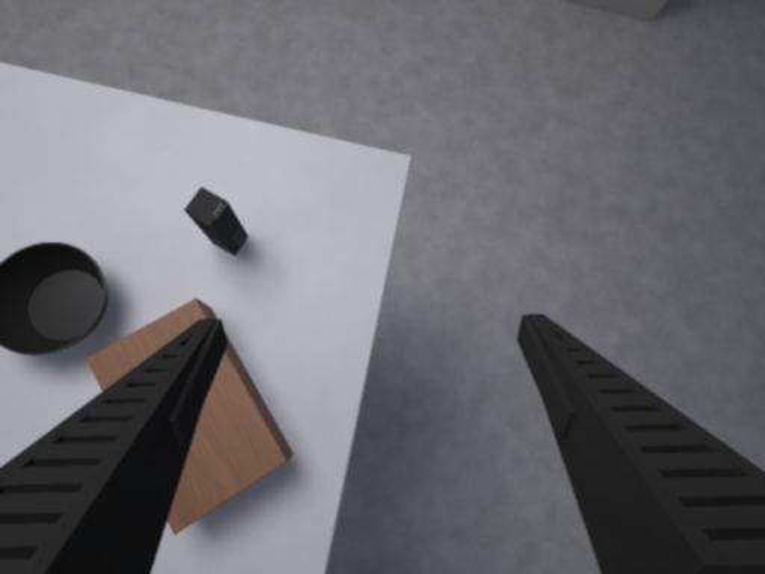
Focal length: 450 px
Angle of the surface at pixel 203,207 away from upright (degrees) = 90 degrees
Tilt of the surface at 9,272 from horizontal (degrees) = 70 degrees
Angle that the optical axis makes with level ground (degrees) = 76 degrees
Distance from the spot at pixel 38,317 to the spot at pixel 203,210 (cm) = 23.2 cm
